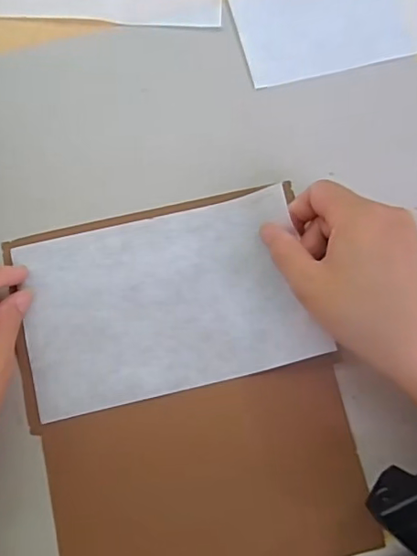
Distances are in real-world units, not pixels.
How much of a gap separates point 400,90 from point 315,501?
0.28 meters

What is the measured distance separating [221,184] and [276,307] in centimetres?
9.1

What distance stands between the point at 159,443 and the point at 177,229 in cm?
13.4

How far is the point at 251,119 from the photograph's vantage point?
0.37m

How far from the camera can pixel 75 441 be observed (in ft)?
1.02

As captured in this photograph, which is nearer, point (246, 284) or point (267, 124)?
point (246, 284)

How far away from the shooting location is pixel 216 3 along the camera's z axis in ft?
1.26

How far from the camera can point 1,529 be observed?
297 mm

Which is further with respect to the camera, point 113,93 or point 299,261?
point 113,93

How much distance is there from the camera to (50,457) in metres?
0.31

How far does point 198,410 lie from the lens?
323mm

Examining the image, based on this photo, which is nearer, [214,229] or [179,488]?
[179,488]

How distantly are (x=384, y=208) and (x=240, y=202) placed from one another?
3.55 inches

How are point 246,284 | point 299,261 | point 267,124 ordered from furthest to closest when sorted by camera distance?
point 267,124 → point 246,284 → point 299,261

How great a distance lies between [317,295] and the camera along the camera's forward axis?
29.3 cm

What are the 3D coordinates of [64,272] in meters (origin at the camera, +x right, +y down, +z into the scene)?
(-0.092, -0.004, 0.334)

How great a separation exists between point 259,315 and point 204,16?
0.710 ft

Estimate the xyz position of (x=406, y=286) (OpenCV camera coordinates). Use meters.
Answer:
(0.094, 0.004, 0.266)

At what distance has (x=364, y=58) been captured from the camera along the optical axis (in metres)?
0.38

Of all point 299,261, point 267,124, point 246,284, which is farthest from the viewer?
point 267,124

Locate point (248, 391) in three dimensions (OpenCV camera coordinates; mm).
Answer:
(23, 69, 328)

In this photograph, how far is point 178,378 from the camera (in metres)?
0.33
